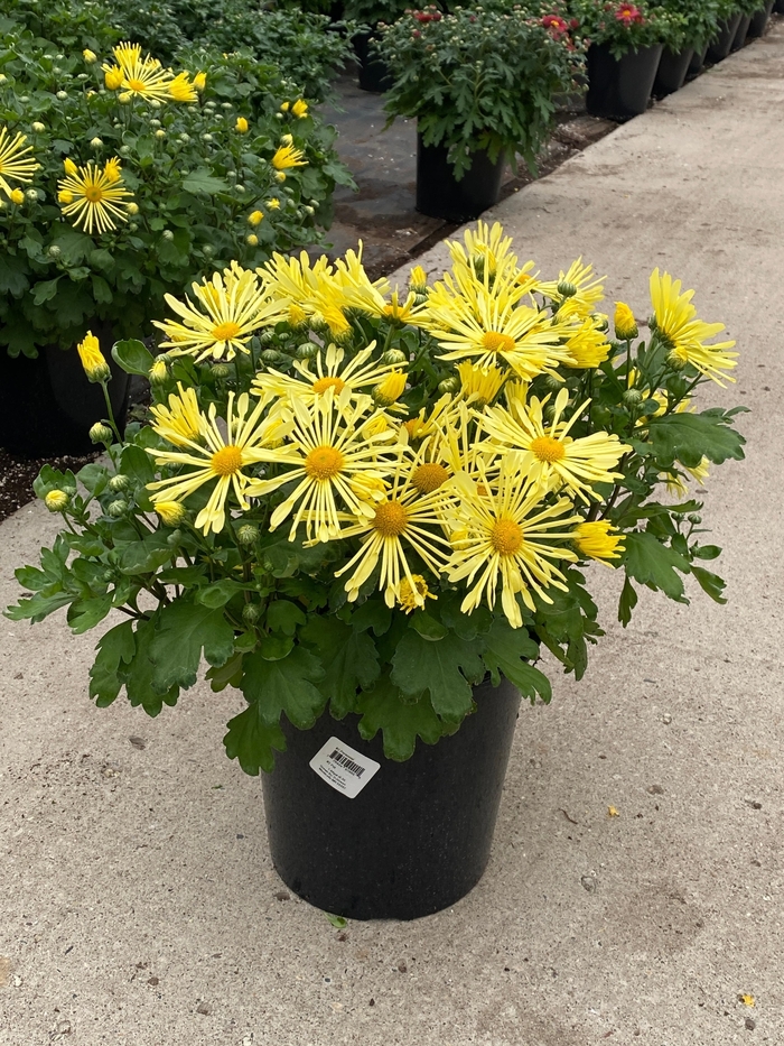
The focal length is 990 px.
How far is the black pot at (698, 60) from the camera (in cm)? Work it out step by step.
Endpoints: (703, 46), (693, 78)
Real size ≈ 30.8 cm
Size in pixels = √((703 - 693)² + (78 - 46)²) = 34 px
Distance = focal length · real size / size in pixels = 990 · 30.8 / 34 = 896.8 cm
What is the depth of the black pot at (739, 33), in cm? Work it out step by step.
Endpoints: (747, 15), (736, 51)
Real size ≈ 40.5 cm
Size in pixels = √((747 - 736)² + (51 - 15)²) = 38 px
Distance = focal length · real size / size in pixels = 990 · 40.5 / 38 = 1055.1 cm
